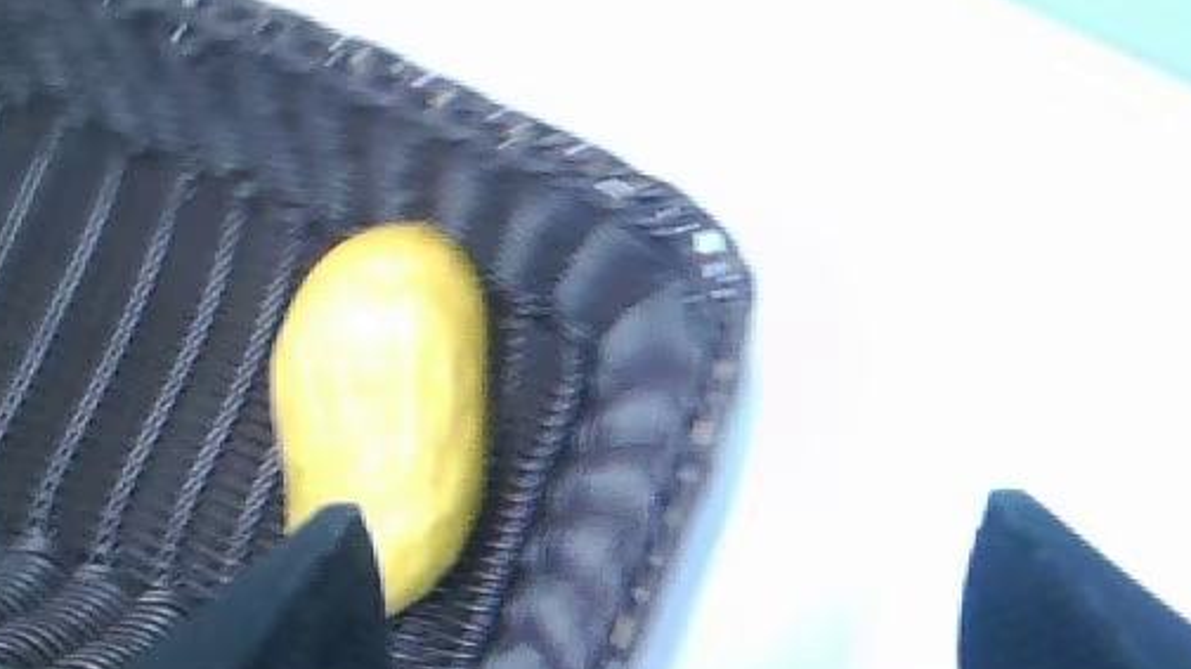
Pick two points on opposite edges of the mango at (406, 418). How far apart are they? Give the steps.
Physical span ≈ 6.7 cm
Edge pixels: (272, 418), (487, 418)
Apparent span = 487 - 272 = 215 px
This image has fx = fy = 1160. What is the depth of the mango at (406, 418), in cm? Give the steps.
Distance = focal length · physical span / apparent span = 1160 · 6.7 / 215 = 36.1 cm
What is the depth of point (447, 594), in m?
0.392
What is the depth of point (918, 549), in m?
0.433
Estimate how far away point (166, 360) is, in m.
0.406
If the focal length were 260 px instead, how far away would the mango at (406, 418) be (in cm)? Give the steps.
Distance = focal length · physical span / apparent span = 260 · 6.7 / 215 = 8.1 cm
